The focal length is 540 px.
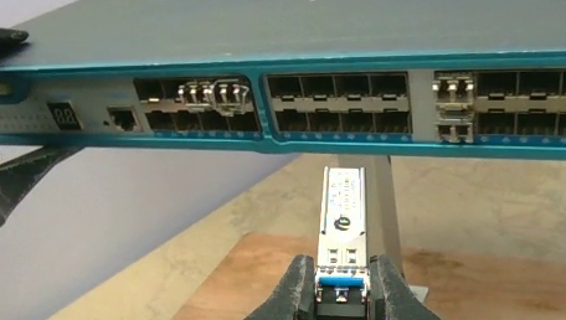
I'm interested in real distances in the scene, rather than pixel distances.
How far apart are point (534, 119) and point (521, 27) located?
3.5 cm

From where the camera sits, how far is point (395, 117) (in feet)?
0.694

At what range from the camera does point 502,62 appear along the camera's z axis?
0.590 ft

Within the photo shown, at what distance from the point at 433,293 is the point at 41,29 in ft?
1.226

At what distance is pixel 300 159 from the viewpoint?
2.757 ft

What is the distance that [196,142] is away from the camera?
0.253m

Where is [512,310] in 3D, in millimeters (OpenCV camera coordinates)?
(196, 129, 434)

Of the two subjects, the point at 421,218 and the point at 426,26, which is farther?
the point at 421,218

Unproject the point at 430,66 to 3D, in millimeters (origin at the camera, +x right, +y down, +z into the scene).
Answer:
(53, -33, 192)

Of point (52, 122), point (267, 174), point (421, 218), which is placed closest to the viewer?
point (52, 122)

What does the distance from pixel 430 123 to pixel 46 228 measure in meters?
0.613

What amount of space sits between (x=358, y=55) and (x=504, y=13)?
6.7 centimetres

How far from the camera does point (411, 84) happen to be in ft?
0.656

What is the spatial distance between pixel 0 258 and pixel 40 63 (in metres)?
0.493

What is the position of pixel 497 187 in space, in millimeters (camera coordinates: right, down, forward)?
(250, 32, 605)

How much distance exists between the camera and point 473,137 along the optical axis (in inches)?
7.77

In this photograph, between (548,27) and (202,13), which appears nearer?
(548,27)

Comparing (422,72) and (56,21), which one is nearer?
(422,72)

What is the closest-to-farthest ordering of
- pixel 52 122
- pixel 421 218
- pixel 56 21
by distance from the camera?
1. pixel 52 122
2. pixel 56 21
3. pixel 421 218

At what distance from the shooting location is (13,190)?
0.254m

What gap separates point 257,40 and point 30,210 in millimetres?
543

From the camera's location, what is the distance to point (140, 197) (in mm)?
755

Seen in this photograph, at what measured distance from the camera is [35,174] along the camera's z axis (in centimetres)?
27.1
